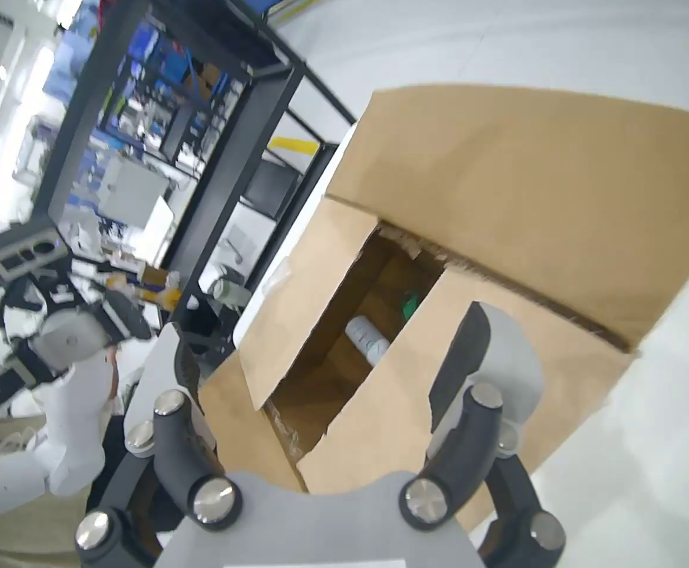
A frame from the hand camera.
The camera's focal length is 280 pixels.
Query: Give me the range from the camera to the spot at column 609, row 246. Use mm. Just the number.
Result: 147
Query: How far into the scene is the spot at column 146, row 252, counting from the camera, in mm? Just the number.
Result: 1449
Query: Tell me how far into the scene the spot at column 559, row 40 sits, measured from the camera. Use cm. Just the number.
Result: 103.3
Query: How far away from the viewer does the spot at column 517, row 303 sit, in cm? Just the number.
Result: 17.5
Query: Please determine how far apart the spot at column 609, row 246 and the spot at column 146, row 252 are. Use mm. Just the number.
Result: 1763
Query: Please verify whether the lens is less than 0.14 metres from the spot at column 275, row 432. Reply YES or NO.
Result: NO
